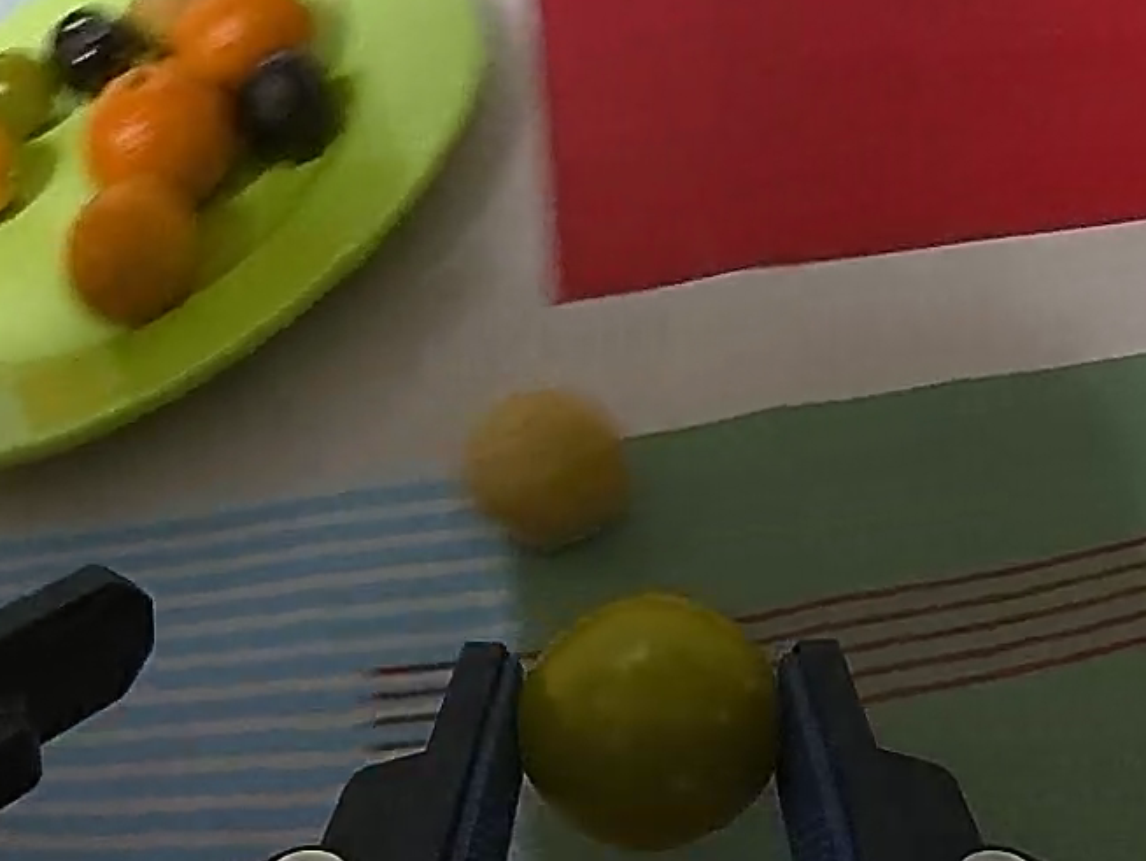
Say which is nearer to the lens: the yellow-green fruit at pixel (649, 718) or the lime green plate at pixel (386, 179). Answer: yellow-green fruit
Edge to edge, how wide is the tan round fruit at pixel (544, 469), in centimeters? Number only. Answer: 2.8
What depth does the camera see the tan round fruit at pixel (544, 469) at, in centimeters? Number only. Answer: 17.2
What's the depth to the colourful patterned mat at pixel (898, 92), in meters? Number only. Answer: 0.258
